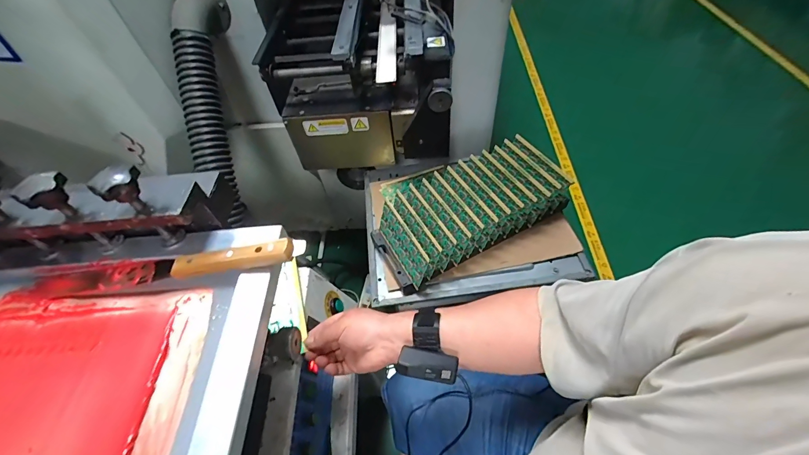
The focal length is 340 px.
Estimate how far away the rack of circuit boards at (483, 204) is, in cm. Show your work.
Opposite edges: (376, 249), (542, 152)
Real size ~ 42.0 cm
Size in pixels = sqrt((542 - 376)**2 + (249 - 152)**2) = 192 px
Distance from the camera = focal length * real size / size in pixels = 340 * 42.0 / 192 = 74.4 cm
